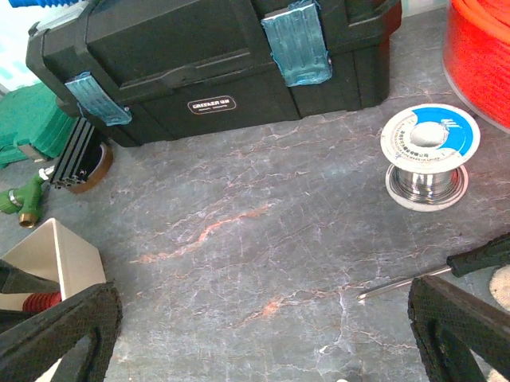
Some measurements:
(1) How long would the solder spool be if I held it up to a ruler in millimetres?
Solution: Approximately 87 millimetres.
(2) Report the depth value at the black toolbox. I need it in millimetres.
Solution: Approximately 308 millimetres.
